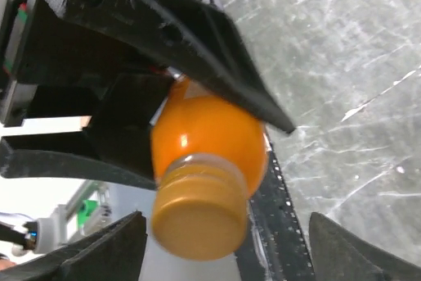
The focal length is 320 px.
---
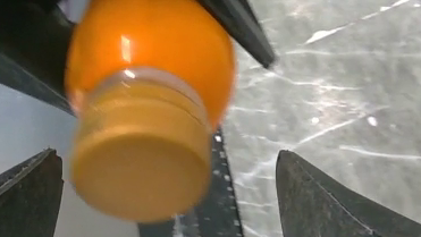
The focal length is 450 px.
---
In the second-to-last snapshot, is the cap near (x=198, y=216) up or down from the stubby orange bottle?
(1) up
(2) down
(2)
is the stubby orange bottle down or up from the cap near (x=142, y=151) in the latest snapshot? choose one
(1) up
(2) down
(1)
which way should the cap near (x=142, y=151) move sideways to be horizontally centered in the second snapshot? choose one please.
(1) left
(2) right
(2)
